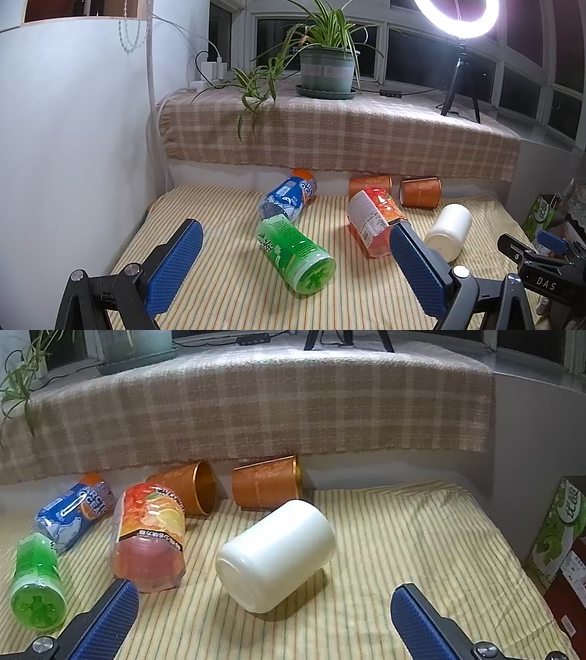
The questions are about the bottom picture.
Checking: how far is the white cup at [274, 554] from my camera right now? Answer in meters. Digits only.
0.25
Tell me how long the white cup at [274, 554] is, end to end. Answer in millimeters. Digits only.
112
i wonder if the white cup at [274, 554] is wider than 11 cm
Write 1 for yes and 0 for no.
0
